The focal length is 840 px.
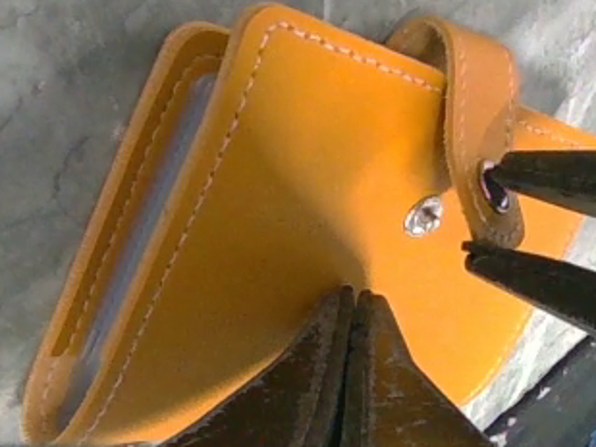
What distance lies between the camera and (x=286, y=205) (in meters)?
0.126

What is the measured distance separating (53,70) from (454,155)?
0.062m

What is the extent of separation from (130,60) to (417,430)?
6.8 cm

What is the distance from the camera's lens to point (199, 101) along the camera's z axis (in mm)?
121

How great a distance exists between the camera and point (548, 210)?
0.557 feet

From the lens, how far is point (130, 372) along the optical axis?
126 millimetres

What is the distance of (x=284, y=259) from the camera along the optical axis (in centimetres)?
13.2

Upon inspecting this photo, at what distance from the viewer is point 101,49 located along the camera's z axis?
11.8 centimetres

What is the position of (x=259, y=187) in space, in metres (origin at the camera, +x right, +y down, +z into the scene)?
(-0.005, -0.005, 0.121)

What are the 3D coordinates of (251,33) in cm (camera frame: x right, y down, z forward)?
(-0.6, -2.4, 10.8)

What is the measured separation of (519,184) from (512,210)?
0.46 inches

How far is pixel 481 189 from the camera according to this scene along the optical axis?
0.448 feet

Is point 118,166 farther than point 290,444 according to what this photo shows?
Yes

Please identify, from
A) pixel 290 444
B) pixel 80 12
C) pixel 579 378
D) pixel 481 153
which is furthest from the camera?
pixel 579 378

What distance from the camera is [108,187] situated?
0.128m

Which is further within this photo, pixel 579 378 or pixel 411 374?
pixel 579 378

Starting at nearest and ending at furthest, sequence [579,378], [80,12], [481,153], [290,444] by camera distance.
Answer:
1. [290,444]
2. [80,12]
3. [481,153]
4. [579,378]

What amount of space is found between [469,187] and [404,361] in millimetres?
40

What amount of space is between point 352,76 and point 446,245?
4.9cm

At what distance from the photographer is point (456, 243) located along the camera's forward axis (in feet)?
0.516

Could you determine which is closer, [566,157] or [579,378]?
[566,157]

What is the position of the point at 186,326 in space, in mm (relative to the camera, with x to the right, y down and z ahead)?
(-16, 15, 127)

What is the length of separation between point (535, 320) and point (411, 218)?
4.22 inches
